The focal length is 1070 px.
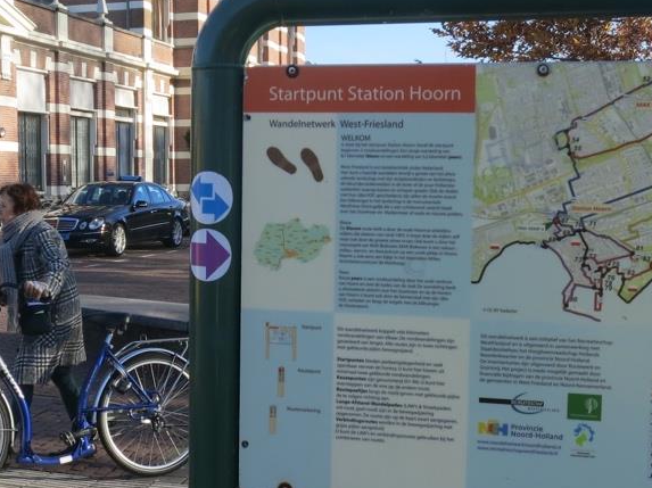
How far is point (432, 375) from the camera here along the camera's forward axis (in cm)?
249

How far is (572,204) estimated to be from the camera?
95.1 inches

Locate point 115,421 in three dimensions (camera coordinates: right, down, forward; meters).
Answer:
(-1.18, 0.99, 5.95)

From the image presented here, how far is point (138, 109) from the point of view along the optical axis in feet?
130

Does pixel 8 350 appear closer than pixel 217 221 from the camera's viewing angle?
No

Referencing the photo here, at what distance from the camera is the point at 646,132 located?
2.38 m

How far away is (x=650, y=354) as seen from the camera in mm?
2399

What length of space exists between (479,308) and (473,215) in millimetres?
212

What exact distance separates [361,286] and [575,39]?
20.1m

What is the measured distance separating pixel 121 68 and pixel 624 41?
21.2 metres

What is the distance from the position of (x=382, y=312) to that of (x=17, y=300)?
3796 mm

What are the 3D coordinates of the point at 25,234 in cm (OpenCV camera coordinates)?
(-167, -5, 585)

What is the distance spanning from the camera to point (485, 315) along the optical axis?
2449 millimetres

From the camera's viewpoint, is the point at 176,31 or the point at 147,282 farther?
the point at 176,31

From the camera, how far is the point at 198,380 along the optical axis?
2522 mm

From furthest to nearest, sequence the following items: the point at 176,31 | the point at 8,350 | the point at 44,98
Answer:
the point at 176,31 → the point at 44,98 → the point at 8,350

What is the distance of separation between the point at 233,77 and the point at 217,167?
21 centimetres

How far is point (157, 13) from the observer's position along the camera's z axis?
42728mm

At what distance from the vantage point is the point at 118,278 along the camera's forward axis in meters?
16.7

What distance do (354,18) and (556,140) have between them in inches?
21.2

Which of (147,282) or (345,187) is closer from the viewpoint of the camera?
(345,187)

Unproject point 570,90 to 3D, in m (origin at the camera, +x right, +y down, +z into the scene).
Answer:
(0.54, -0.34, 2.40)

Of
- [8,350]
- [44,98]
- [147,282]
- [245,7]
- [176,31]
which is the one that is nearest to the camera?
[245,7]
